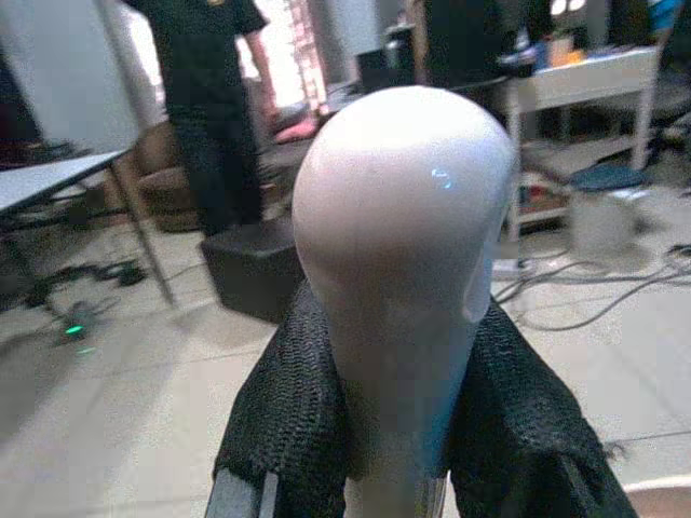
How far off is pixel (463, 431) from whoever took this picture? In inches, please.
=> 3 inches
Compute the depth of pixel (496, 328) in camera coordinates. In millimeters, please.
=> 69 millimeters
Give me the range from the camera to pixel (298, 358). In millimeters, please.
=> 63 millimeters
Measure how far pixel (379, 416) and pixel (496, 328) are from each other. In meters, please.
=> 0.02 meters
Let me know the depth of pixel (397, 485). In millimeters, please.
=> 74 millimeters
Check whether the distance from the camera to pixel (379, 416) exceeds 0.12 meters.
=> No
